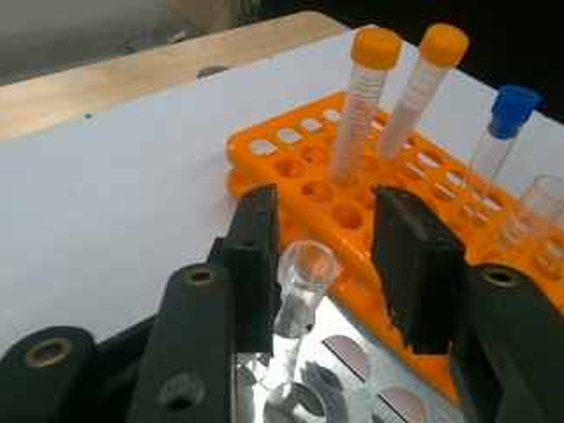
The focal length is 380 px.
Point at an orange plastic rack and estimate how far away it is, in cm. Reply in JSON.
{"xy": [281, 150], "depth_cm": 23.2}
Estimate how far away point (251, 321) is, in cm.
7.7
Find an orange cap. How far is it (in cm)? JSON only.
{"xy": [445, 44], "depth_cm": 18.0}
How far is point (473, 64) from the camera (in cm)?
101.5
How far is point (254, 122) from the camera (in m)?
0.328
